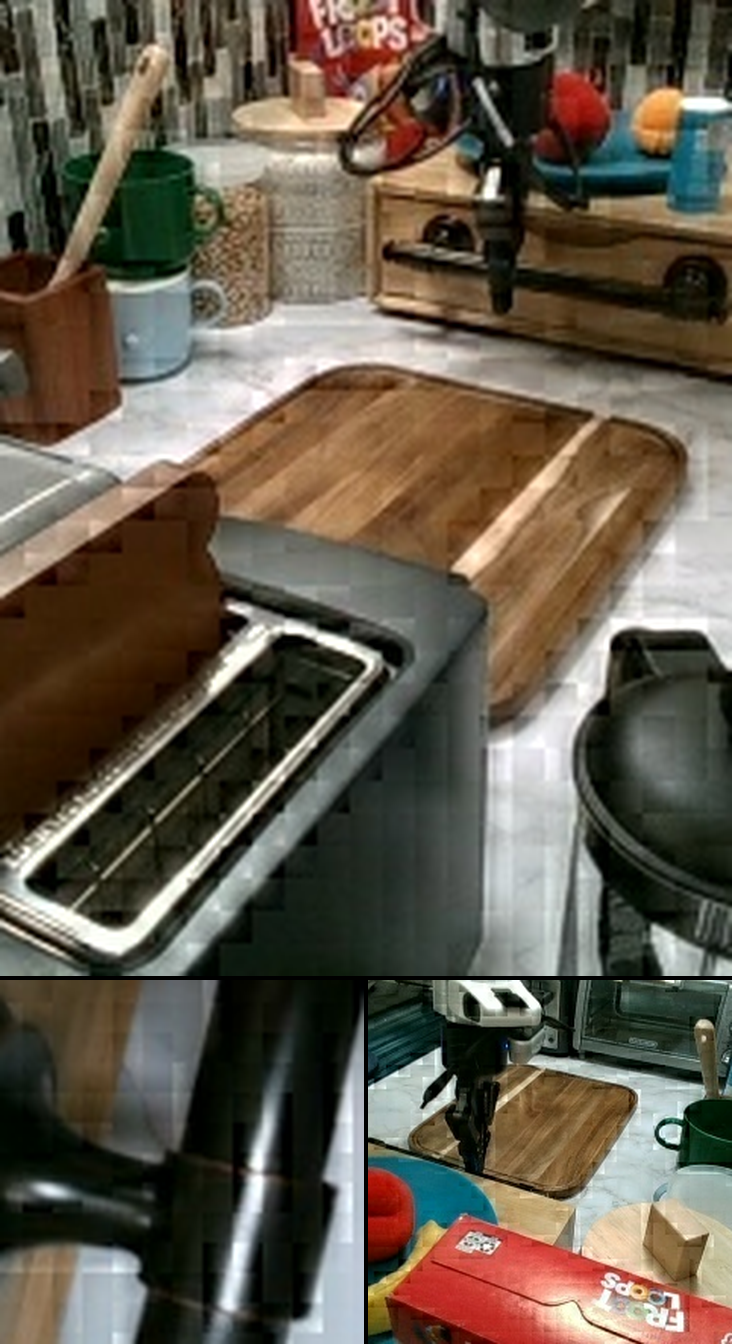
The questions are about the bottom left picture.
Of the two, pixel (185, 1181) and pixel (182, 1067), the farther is pixel (182, 1067).
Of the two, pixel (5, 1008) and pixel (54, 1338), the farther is pixel (54, 1338).
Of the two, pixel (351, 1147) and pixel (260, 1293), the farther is pixel (351, 1147).
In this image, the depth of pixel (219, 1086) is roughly 14 centimetres.
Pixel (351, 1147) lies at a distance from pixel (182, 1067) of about 4 centimetres.
